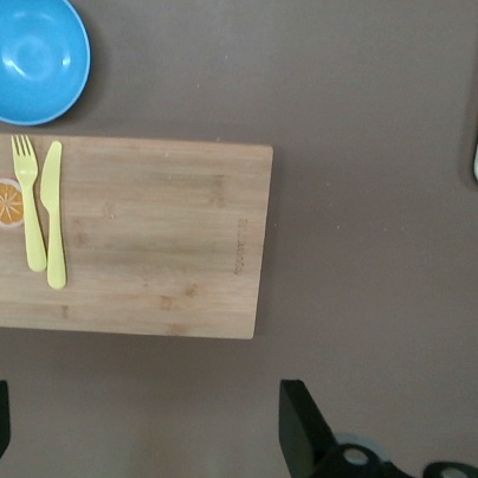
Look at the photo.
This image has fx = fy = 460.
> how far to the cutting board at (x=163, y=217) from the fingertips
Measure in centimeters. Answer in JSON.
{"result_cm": 36.0}
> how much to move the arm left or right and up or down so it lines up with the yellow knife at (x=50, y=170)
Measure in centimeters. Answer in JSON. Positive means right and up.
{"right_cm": -12.6, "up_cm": 8.2}
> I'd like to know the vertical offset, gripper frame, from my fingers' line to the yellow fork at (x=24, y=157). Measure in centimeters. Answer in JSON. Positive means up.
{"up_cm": 9.7}
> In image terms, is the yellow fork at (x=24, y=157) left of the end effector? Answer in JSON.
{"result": true}
